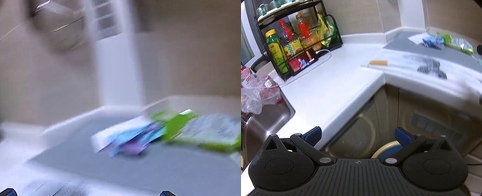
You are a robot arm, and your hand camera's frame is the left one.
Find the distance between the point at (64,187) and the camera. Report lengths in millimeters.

approx. 340 millimetres

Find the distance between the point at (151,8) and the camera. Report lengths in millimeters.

approx. 650 millimetres

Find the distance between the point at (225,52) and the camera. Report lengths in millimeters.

approx. 561 millimetres

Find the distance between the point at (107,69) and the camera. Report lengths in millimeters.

approx. 644 millimetres

